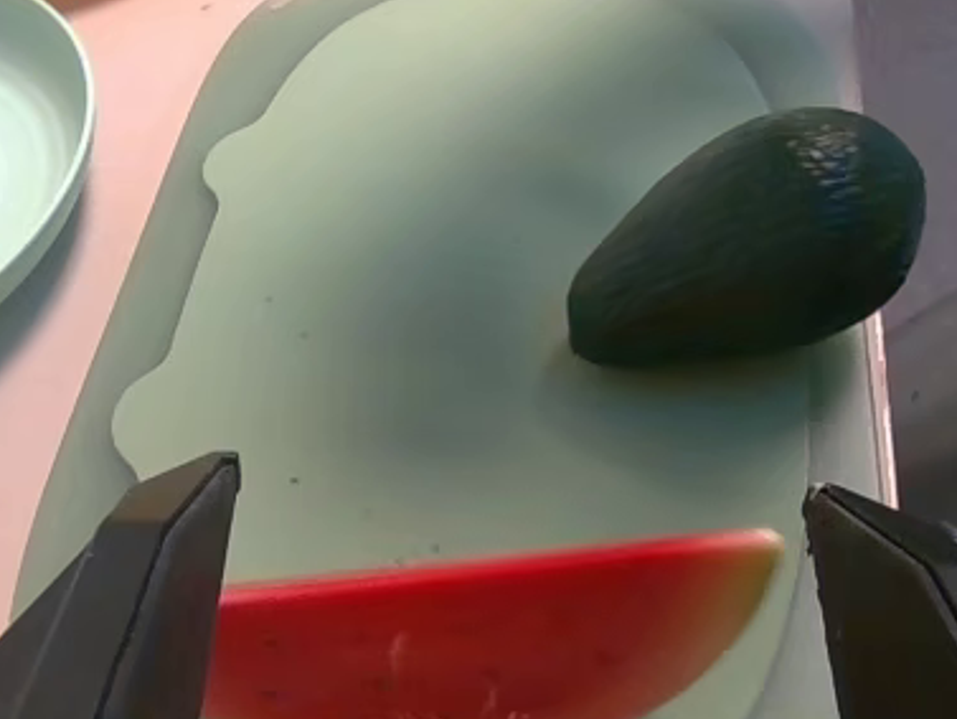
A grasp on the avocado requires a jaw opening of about 6 centimetres.
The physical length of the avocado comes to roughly 8 centimetres.
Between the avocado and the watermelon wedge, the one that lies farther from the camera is the avocado.
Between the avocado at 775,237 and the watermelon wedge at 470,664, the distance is 14 centimetres.
